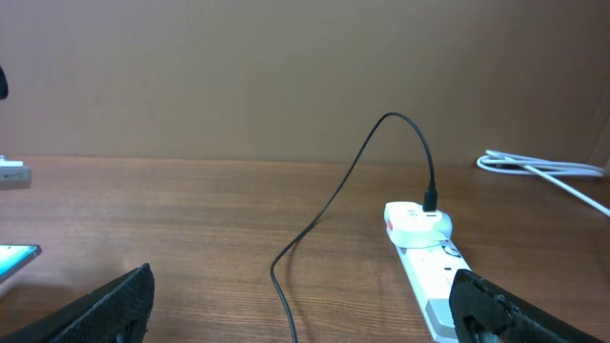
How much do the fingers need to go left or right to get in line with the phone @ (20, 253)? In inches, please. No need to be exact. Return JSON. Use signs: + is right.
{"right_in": -11}
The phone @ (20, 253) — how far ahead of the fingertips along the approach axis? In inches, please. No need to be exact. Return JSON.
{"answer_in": 7}
